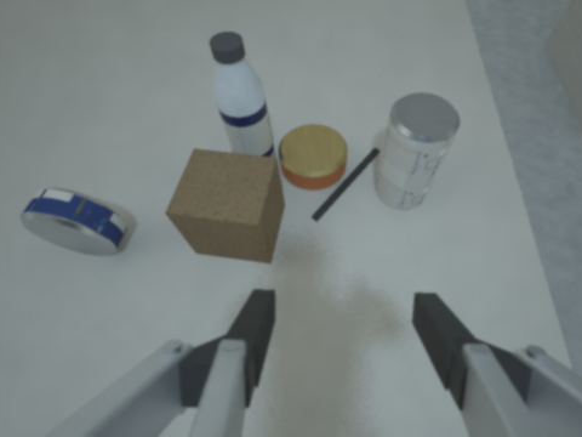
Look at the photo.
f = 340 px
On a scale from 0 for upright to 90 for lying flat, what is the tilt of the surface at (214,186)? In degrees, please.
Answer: Approximately 90 degrees.
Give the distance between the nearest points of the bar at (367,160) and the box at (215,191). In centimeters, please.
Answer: Approximately 3.4 cm.
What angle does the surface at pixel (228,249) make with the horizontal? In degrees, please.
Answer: Approximately 90 degrees.
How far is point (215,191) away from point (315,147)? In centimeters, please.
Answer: Approximately 14.6 cm.
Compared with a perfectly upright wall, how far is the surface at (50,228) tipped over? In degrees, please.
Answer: Approximately 0 degrees.
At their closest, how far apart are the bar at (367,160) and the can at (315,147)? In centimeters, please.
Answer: Approximately 0.5 cm.
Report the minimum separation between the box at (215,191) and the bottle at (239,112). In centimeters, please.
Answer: Approximately 3.9 cm.
